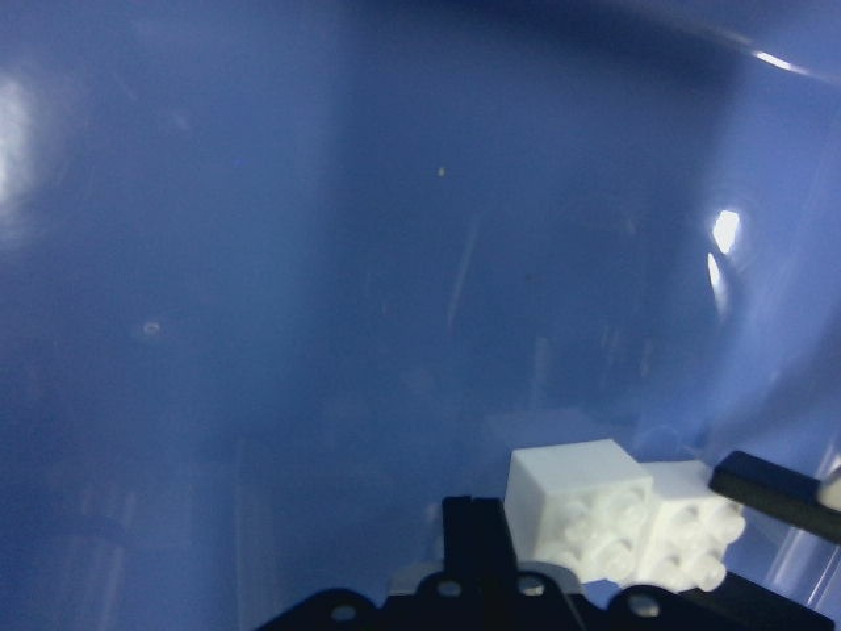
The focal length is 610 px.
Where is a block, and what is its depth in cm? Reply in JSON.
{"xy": [576, 498], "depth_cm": 14.9}
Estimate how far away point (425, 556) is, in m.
0.17
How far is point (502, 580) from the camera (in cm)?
11.6
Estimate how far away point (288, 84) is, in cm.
11.3
